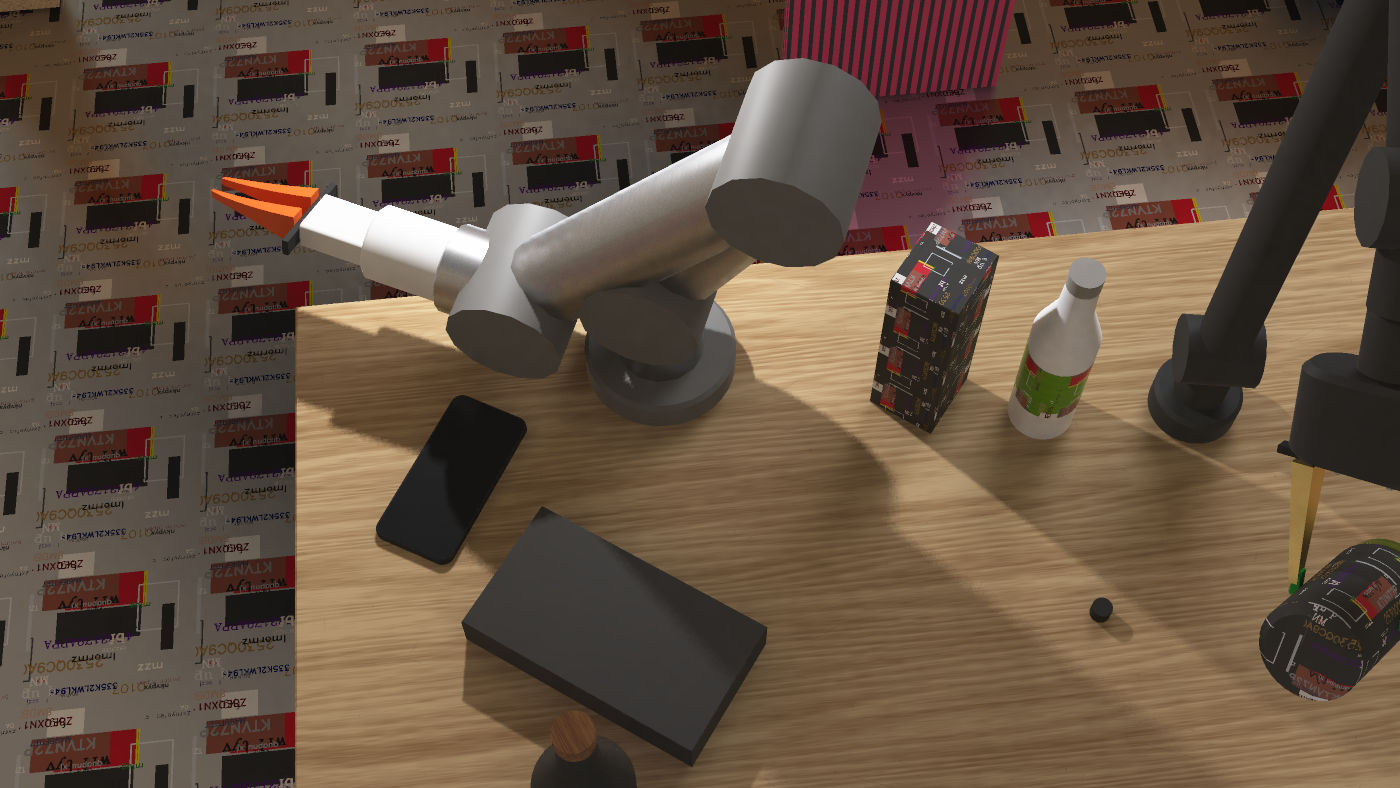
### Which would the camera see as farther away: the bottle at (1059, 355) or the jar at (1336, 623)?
bottle

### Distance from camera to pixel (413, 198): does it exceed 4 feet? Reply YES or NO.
YES

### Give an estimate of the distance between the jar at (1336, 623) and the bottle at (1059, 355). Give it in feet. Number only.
1.5

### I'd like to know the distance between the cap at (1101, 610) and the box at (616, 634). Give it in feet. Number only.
1.4

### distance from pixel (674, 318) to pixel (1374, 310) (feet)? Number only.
1.9

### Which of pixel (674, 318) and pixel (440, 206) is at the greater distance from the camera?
pixel (440, 206)

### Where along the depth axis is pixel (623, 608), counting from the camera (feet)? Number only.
4.9

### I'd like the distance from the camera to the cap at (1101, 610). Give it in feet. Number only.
5.0

